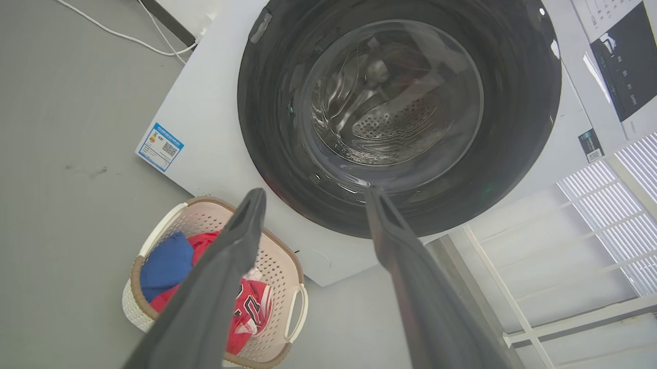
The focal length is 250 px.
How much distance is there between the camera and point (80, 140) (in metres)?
0.520

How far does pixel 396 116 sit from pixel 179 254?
491 mm

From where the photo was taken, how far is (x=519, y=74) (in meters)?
0.336

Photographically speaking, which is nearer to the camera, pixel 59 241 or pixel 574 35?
pixel 574 35

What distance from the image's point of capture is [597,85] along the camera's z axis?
1.186 feet

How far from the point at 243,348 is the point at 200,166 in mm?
379

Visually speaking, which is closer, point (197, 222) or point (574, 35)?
point (574, 35)

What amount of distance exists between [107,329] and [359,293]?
71.6cm

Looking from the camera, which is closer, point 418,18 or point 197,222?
point 418,18

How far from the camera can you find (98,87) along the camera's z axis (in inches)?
24.21

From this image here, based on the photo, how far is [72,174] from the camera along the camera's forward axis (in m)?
0.475

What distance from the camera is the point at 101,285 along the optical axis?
41.8cm

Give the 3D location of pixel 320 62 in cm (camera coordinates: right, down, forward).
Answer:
(-0.9, -18.7, 40.8)

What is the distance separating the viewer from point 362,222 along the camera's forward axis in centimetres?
51.4

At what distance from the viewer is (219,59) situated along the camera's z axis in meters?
0.414

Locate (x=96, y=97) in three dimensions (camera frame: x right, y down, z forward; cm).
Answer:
(-56.7, -19.6, 59.6)

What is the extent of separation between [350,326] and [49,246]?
0.752 m
